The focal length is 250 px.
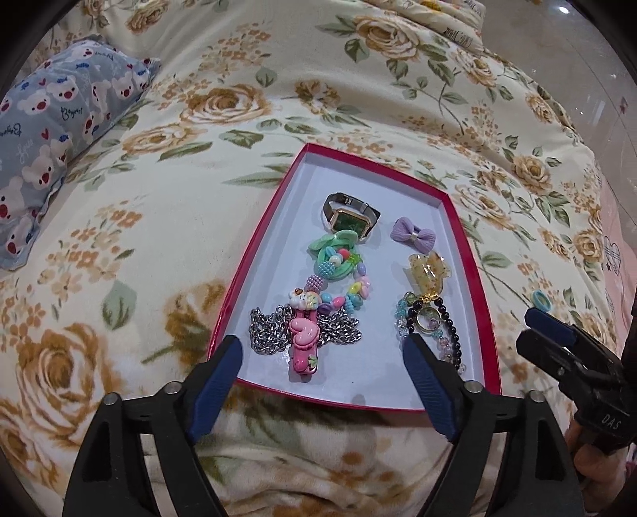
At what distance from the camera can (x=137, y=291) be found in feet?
0.558

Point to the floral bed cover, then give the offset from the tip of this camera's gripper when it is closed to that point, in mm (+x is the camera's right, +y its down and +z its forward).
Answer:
(159, 238), offset (-163, -69, 74)

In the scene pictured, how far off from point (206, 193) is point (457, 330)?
304 mm

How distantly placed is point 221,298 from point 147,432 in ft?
0.397

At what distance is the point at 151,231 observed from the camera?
0.207 meters

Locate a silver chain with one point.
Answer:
(262,330)

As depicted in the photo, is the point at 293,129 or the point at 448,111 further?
the point at 448,111

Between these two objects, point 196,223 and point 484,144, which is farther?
point 484,144

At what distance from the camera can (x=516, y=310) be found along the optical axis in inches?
9.22

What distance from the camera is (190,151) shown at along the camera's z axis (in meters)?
0.311

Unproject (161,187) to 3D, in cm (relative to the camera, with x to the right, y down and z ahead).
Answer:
(-20.6, -10.9, 25.0)

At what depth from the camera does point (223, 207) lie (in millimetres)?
232

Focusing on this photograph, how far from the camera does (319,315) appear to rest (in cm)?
18.1

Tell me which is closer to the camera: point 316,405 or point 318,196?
point 316,405

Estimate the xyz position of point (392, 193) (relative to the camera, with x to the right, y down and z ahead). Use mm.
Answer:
(97, -109, 316)

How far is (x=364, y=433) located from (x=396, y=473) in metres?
0.039

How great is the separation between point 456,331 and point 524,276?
0.220 metres

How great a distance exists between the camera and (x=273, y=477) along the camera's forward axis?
0.338ft

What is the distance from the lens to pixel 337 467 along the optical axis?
121mm
